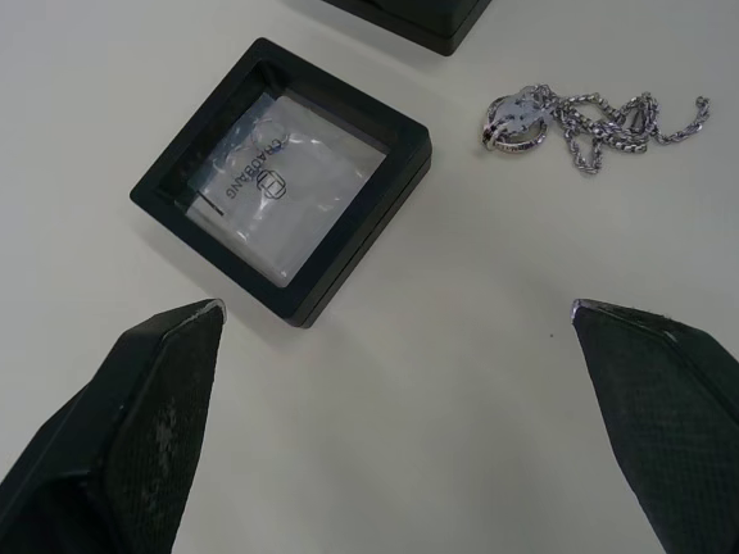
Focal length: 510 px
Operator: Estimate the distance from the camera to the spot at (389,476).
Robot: Roughly 0.143 metres.
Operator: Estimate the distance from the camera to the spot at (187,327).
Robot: Roughly 0.082 metres.
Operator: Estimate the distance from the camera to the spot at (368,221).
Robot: Roughly 0.157 metres.
